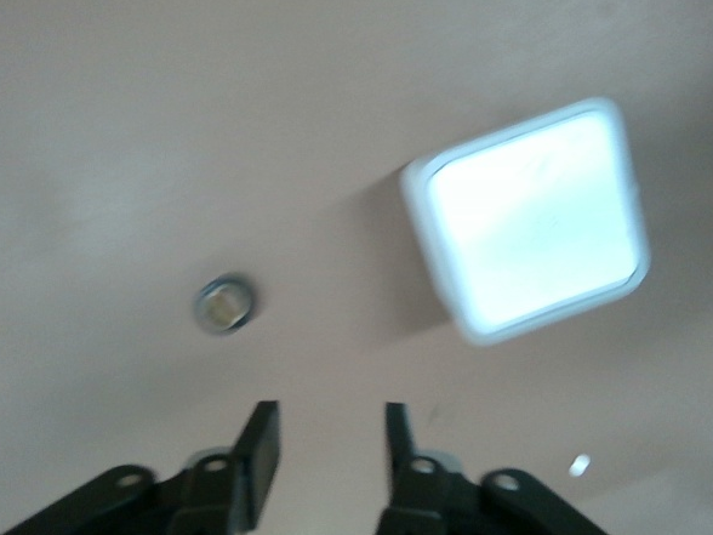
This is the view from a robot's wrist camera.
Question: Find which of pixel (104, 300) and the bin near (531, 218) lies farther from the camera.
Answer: pixel (104, 300)

